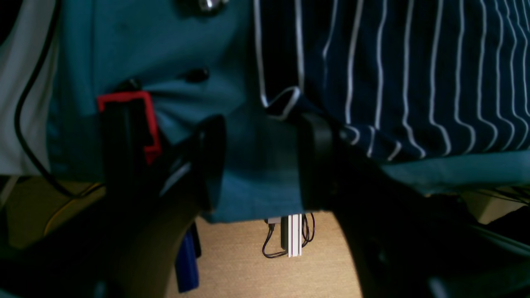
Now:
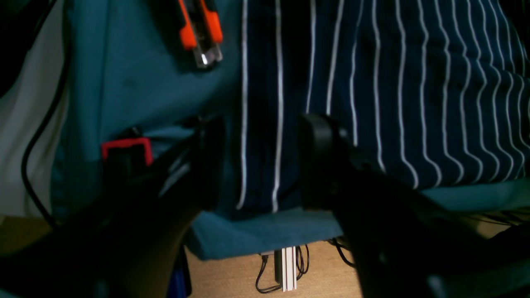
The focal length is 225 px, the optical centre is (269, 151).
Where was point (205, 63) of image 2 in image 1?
[209, 6]
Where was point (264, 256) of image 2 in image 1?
[271, 225]
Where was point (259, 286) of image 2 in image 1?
[265, 251]
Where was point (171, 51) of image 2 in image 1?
out of view
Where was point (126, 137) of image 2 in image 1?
[124, 90]
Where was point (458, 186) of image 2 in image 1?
[486, 156]
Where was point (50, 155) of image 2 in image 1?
[43, 109]
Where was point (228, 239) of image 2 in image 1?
[237, 203]
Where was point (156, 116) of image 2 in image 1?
[156, 68]
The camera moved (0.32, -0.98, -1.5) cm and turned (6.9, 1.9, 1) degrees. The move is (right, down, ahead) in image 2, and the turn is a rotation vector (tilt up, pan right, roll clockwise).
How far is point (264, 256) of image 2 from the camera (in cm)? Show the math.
Same point in image 1: (271, 225)
Lens distortion: small
Without the rotation = (271, 225) rotated by (-6.9, -1.9, -1) degrees = (265, 256)
Disparity in x = 265 - 264 = 1 px, too small to triangulate
Depth by eye ≈ 95.3 cm
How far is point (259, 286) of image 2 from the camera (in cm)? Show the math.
Same point in image 1: (265, 251)
Lens distortion: small
Without the rotation = (265, 251) rotated by (-6.9, -1.9, -1) degrees = (259, 286)
Disparity in x = 259 - 259 = 0 px, too small to triangulate
Depth by eye ≈ 94.4 cm
